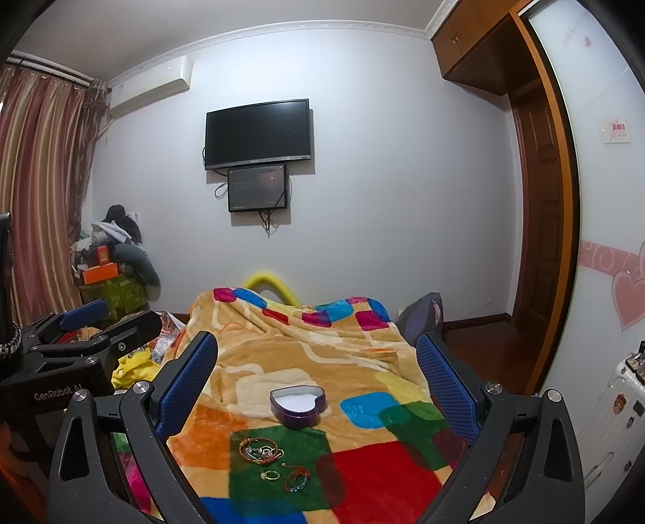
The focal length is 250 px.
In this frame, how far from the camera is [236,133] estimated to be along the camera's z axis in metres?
1.421

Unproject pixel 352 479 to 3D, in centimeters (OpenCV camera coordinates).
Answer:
(5.1, 28.2, 23.8)

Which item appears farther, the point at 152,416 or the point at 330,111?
the point at 330,111

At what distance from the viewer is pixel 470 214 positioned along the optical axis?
157.5 centimetres

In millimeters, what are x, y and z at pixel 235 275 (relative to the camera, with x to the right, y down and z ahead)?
(-553, 58, 1697)

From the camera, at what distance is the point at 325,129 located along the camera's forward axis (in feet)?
4.866

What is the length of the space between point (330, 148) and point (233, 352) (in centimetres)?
139.7

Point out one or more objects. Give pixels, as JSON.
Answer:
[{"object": "red bracelet", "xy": [297, 479]}, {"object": "ring", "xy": [270, 475]}]

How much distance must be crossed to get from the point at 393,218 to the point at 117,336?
5.472ft

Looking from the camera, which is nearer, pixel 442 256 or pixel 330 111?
pixel 330 111

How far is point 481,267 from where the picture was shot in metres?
1.660

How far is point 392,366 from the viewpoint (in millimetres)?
624

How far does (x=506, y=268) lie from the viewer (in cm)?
166.0

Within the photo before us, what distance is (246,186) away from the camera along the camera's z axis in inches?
59.00

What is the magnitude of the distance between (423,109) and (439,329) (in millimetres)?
1555

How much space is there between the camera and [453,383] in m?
0.080

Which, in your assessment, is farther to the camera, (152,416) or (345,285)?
(345,285)

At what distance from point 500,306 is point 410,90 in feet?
6.329
